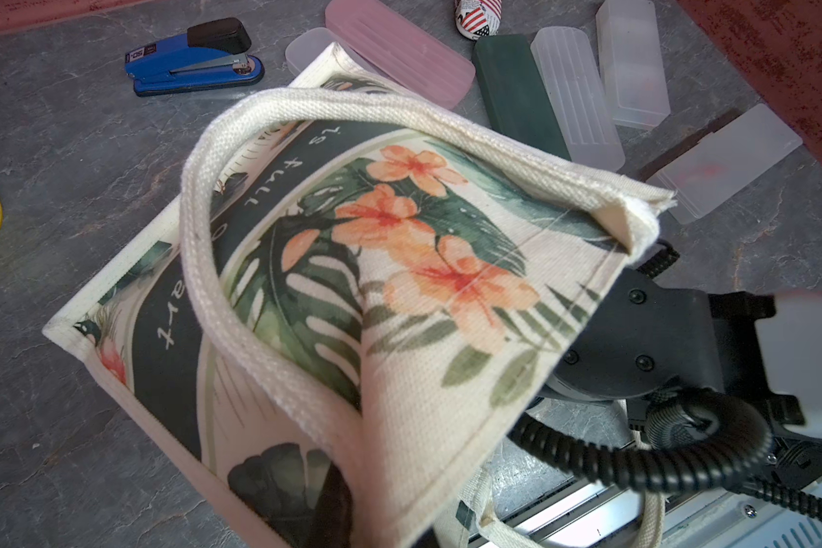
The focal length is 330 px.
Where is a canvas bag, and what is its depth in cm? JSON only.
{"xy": [470, 296], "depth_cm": 9.8}
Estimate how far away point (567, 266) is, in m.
0.108
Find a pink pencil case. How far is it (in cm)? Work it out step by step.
Pixel: (421, 63)
Endpoints: (330, 2), (465, 93)
Apparent span = √((465 - 330)² + (93 - 2)²) = 163 px
Actual span ≈ 22.1 cm
Depth = focal length × actual span / apparent span = 330 × 22.1 / 163 = 44.7 cm
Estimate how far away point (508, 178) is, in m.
0.141
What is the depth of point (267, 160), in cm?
16.6
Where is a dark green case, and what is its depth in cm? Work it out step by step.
Pixel: (523, 118)
Endpoints: (487, 112), (546, 91)
Apparent span = √((546 - 487)² + (112 - 91)²) = 63 px
Actual span ≈ 8.0 cm
Depth = focal length × actual span / apparent span = 330 × 8.0 / 63 = 41.9 cm
